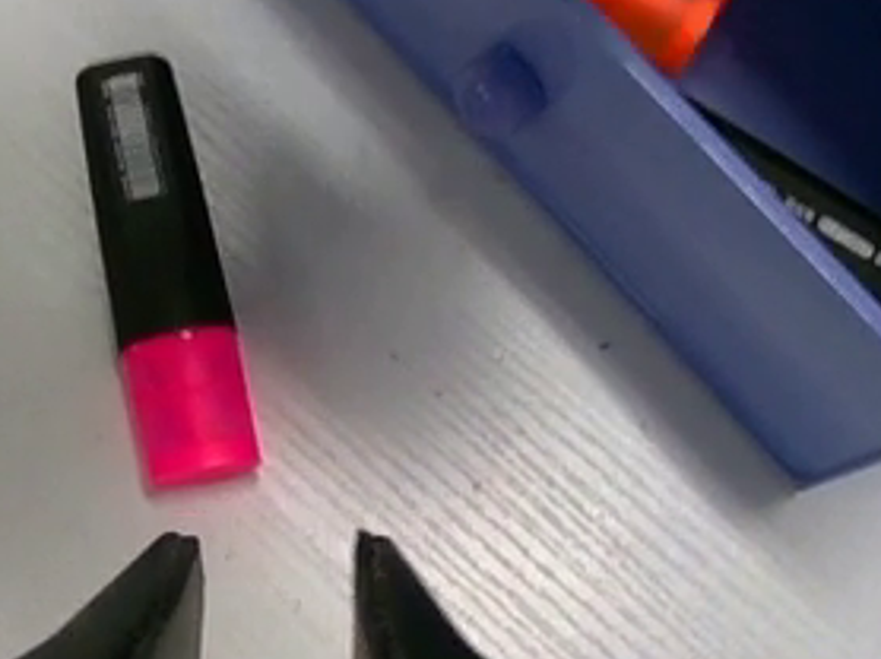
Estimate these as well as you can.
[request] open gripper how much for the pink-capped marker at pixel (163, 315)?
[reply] Roughly 2.5 centimeters
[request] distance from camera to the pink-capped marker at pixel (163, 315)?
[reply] Roughly 28.1 centimeters
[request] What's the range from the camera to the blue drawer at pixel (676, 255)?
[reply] Roughly 26.4 centimeters
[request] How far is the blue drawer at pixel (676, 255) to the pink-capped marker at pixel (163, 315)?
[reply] Roughly 11.3 centimeters
